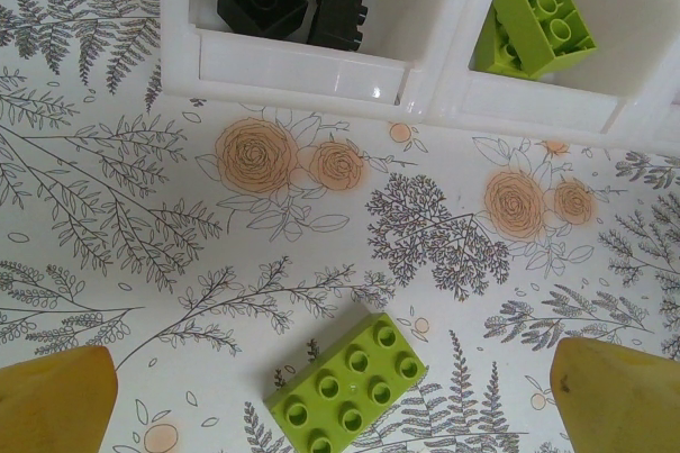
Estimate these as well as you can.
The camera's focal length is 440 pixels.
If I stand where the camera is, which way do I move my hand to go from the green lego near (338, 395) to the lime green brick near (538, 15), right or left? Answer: right
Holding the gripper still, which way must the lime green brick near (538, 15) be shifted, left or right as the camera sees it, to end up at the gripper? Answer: left
